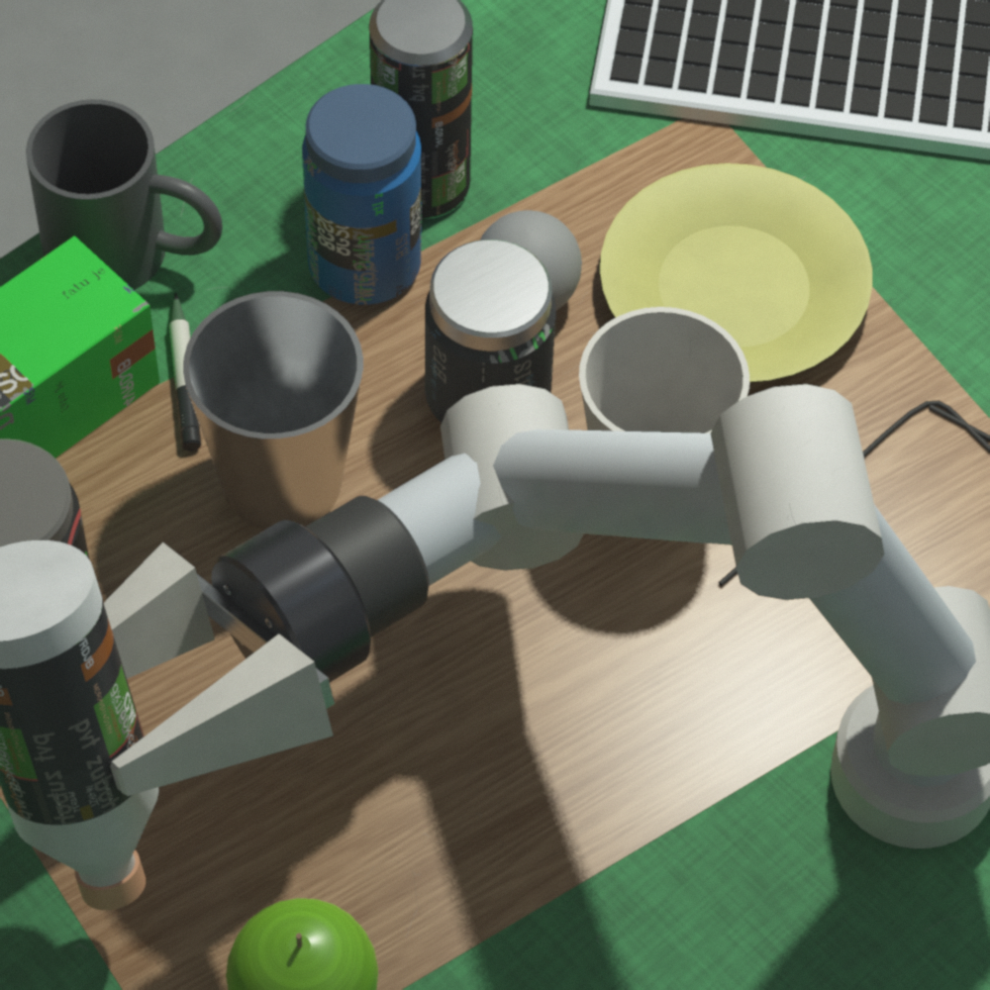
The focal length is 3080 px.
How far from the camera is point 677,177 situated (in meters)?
1.66

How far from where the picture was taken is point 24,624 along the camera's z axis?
1.28 m

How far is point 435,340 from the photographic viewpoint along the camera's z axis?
1533 millimetres

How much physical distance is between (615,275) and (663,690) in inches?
9.57

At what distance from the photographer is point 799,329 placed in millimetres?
1624

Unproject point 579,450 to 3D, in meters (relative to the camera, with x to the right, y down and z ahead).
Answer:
(0.038, -0.020, 1.369)

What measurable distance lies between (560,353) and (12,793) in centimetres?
42.4

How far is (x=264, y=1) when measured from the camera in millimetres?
2901

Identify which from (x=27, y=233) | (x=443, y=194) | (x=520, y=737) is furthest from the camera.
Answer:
(x=27, y=233)

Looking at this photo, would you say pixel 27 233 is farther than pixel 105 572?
Yes

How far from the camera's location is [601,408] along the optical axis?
1.54 m

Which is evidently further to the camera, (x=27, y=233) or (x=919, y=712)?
(x=27, y=233)

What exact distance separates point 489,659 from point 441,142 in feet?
0.93

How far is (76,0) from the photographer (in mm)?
2898

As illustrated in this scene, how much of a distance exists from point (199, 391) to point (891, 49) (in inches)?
18.40

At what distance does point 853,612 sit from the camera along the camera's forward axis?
4.260 ft

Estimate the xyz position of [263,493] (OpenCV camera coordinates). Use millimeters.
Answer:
(-114, -1, 1519)
